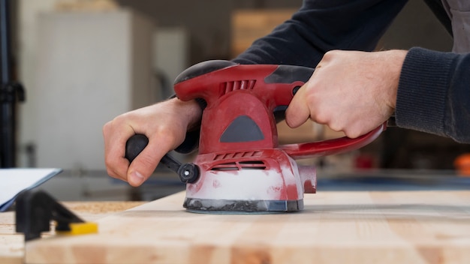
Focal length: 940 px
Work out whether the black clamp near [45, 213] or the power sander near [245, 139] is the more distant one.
power sander

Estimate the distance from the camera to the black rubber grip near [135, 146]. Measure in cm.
118.7

